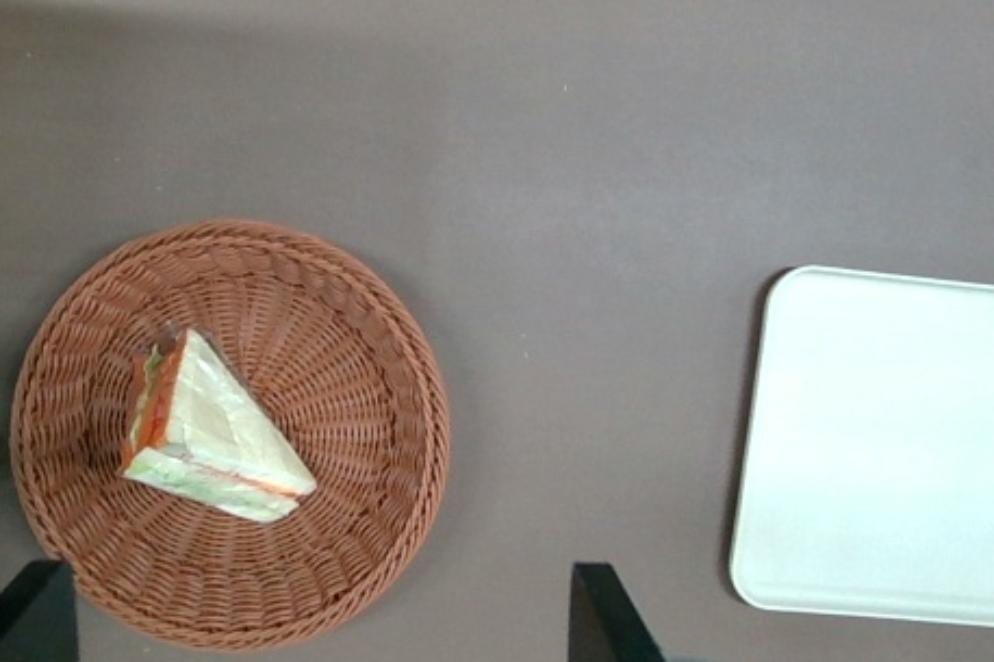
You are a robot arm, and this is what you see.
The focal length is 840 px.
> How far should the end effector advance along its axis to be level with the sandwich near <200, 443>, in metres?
0.327 m in the pointing direction.
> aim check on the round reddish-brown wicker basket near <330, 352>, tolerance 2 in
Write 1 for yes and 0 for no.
0
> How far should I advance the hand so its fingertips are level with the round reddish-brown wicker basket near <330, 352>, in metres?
Approximately 0.433 m.
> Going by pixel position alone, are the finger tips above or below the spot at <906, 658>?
In the photo, the finger tips are above the spot at <906, 658>.
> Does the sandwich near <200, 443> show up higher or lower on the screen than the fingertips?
In the image, the sandwich near <200, 443> appears higher than the fingertips.
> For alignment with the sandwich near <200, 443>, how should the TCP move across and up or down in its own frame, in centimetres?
To center the sandwich near <200, 443> on the tool axis, the gripper moves 10.0 cm to the left and 8.6 cm down.
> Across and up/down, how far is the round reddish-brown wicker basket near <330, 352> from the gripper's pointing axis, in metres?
Move 0.029 m to the left and 0.054 m down.
